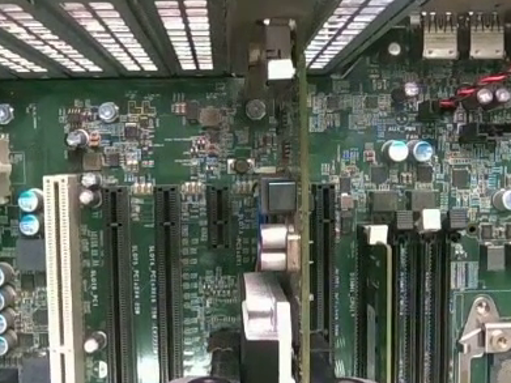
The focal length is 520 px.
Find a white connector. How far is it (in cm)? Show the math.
Pixel: (62, 279)
Edge pixels: (46, 287), (81, 286)
Size in pixels = sqrt((81 - 46)**2 + (287 - 286)**2) = 35 px
Actual size ~ 1.3 cm
Depth = focal length * actual size / size in pixels = 520 * 1.3 / 35 = 19.3 cm
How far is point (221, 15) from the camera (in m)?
0.123
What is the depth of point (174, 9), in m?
0.118
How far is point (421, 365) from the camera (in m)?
0.209
